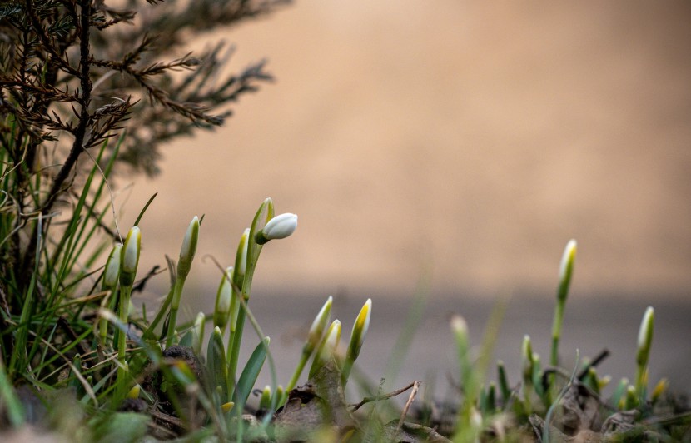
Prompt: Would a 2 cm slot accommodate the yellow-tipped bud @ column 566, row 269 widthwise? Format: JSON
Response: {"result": true}

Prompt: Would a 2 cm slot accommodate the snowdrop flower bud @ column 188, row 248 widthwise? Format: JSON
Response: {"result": true}

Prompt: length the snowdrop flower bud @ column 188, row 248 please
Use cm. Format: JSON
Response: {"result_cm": 2.7}

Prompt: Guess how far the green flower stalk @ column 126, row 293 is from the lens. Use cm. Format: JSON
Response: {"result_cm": 43.5}

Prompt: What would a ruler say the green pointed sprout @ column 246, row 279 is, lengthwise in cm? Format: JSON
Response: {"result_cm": 8.0}

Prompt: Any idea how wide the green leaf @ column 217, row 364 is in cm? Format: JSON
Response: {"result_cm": 0.8}

